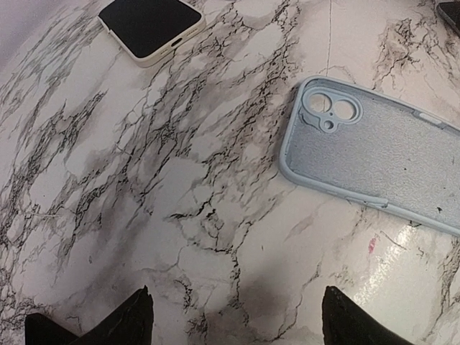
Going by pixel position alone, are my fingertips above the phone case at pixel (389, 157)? No.
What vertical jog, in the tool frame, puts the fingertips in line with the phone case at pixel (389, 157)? Up by 4 centimetres.
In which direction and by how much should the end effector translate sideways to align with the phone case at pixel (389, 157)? Right by 10 centimetres.
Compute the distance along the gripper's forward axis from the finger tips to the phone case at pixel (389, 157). Roughly 7 centimetres.
